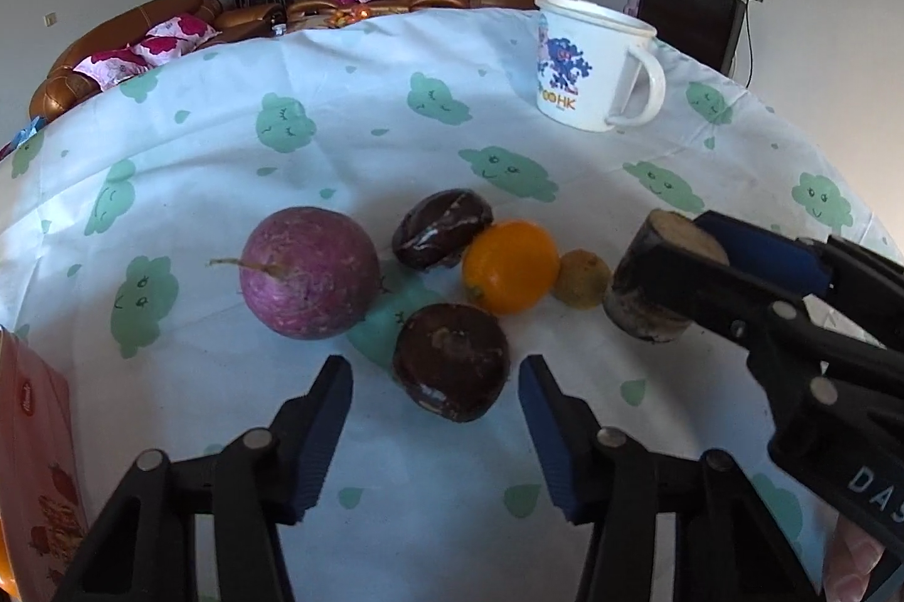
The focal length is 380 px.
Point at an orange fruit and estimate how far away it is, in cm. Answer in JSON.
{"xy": [513, 261], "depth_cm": 13.9}
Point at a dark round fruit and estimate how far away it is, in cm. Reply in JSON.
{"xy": [450, 357], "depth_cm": 11.7}
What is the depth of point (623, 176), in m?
0.233
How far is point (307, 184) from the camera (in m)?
0.210
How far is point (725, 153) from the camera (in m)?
0.250
